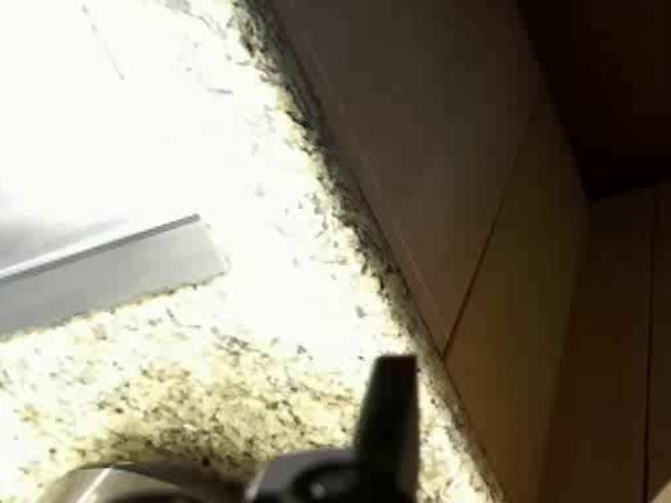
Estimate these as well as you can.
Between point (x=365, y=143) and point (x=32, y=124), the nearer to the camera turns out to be point (x=365, y=143).
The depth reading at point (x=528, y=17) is 1282 millimeters.
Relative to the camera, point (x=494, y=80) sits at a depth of 1052 millimeters.
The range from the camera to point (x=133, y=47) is 569 millimeters.
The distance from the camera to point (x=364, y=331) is 618 millimeters.
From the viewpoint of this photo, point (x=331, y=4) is 657 millimeters away.
